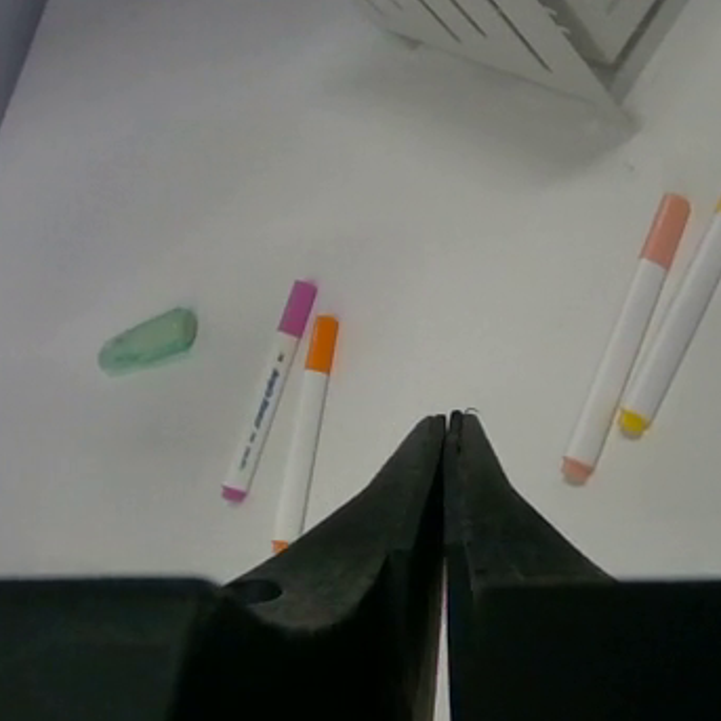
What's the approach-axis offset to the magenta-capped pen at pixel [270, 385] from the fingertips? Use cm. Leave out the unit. 17.8
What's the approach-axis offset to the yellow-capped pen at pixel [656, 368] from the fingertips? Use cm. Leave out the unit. 11.1
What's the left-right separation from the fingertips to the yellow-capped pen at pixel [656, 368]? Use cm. 7.5 to the right
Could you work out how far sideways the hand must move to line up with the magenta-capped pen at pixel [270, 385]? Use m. 0.103 to the left
